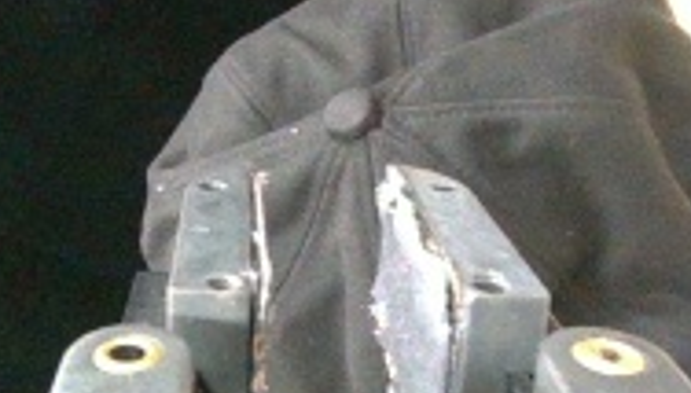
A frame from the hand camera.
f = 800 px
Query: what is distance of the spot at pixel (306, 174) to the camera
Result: 26 centimetres
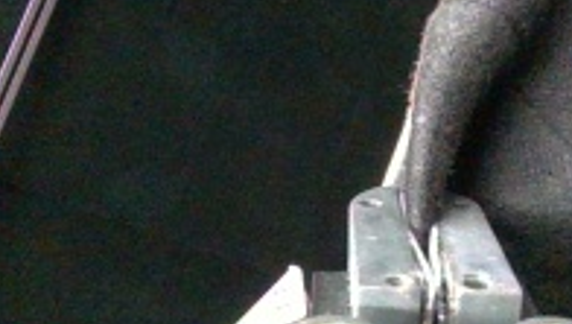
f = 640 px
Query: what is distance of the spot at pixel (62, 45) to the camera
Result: 123 centimetres
